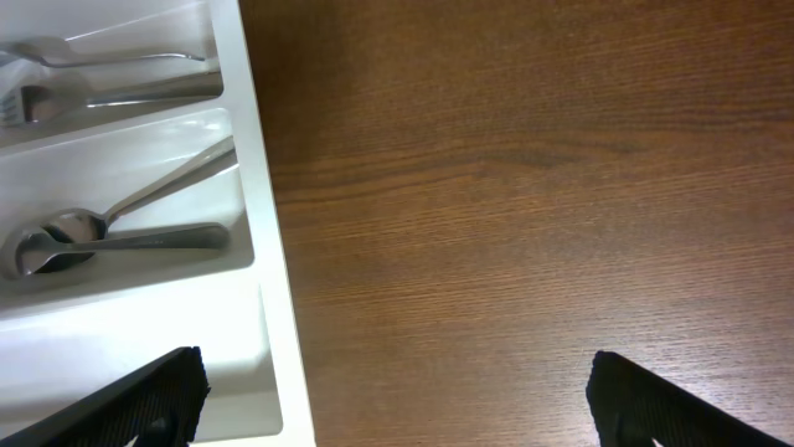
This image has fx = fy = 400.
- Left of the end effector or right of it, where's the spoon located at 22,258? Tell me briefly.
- The spoon located at 22,258? left.
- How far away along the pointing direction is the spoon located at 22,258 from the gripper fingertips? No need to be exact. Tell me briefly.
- Something like 19 cm.
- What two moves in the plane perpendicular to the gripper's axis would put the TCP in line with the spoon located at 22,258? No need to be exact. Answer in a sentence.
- It's 28 cm left and 8 cm down in the gripper's frame.
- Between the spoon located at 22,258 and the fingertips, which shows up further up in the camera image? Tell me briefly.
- In the camera image, the spoon located at 22,258 appears further up.
